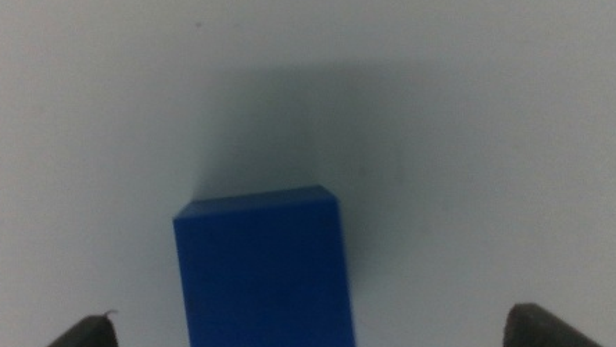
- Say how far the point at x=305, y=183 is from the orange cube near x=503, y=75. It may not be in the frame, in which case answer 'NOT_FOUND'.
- NOT_FOUND
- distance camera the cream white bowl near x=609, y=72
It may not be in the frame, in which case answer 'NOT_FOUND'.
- NOT_FOUND
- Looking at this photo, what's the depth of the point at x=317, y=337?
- 18.0 centimetres
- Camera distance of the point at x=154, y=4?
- 22.3 centimetres
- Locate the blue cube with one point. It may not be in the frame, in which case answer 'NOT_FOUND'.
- x=265, y=283
